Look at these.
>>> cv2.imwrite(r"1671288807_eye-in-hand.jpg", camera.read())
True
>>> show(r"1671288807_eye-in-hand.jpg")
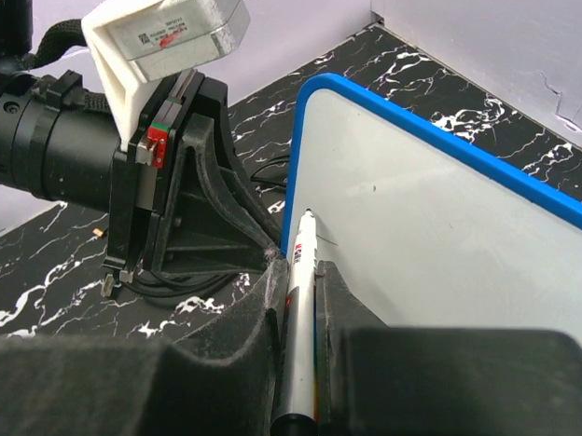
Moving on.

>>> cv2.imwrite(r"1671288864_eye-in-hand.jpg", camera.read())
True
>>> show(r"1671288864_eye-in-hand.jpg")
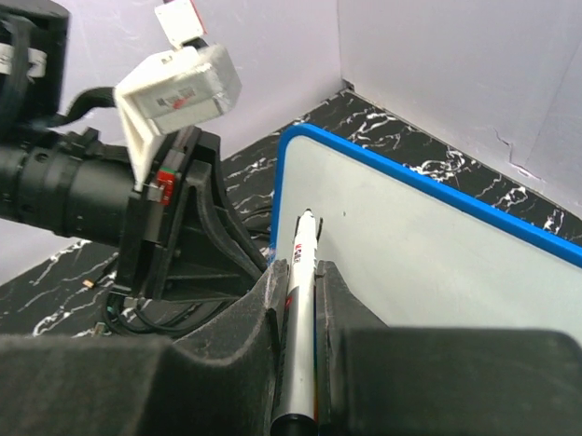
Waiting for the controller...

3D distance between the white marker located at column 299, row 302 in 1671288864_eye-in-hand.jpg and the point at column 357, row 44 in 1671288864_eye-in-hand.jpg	712 mm
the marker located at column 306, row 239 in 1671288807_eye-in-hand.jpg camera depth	164 mm
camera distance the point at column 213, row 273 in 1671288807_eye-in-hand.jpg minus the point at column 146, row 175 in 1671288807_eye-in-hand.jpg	61 mm
